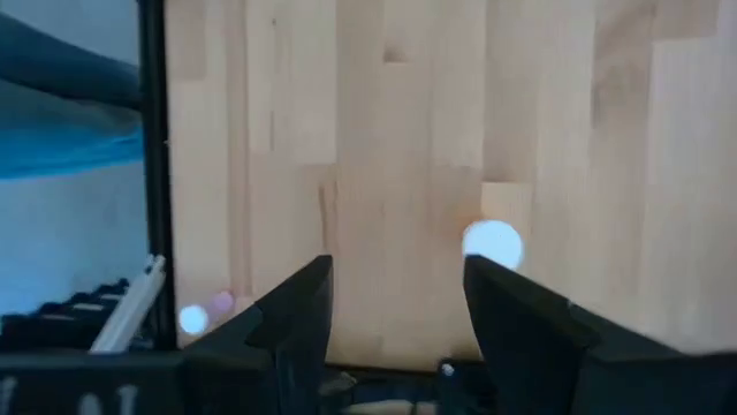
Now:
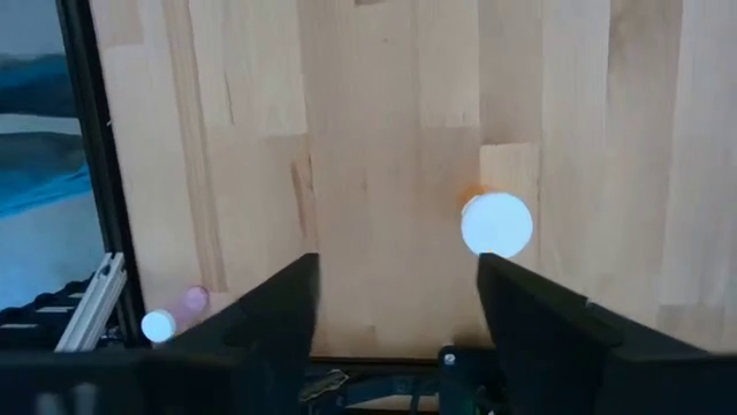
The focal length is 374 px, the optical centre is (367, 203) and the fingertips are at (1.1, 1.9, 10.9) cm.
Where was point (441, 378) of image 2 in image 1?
[439, 386]
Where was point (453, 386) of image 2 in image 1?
[449, 395]
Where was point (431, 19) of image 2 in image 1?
[445, 76]
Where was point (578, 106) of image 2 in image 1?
[565, 155]
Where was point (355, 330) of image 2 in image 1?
[364, 339]
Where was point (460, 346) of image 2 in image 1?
[457, 359]
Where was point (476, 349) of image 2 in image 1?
[472, 362]
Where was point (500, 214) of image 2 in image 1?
[495, 238]
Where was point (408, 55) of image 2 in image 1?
[424, 104]
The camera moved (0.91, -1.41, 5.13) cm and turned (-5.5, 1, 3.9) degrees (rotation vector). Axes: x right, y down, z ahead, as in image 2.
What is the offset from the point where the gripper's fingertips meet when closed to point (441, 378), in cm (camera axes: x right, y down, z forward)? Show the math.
Same point in image 1: (439, 386)
Lens distortion: small
Corrected for the turn = (439, 386) rotated by (5.5, -1, -3.9) degrees = (440, 338)
Shift in y = 338 - 378 = -40 px
Pixels from centre = 338 - 203 = 135 px
Depth = (focal length · move down - pixels from centre · move ahead) / shift = (374 · (-1.41) - 135 · 5.13) / (-40) = (-527.34 - 692.55) / (-40) = -1219.89 / (-40) = 30.5 cm
Right of the camera ≈ 6.1 cm
Down from the camera ≈ 14.5 cm
From the fingertips = (right, down, depth) - fingertips = (6.1, 14.5, 30.5) - (1.1, 1.9, 10.9) = (5.0, 12.6, 19.6) cm
Between the fingers? no
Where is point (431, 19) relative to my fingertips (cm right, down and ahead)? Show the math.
Same point in image 1: (445, 76)
Lens distortion: small, but the shift is too small to rely on once the turn is undone
Depth by eye ≈ 28.6 cm
Right of the camera ≈ 5.0 cm
Down from the camera ≈ -14.2 cm
From the fingertips = (right, down, depth) - fingertips = (5.0, -14.2, 28.6) - (1.1, 1.9, 10.9) = (3.9, -16.1, 17.7) cm
Between the fingers? no
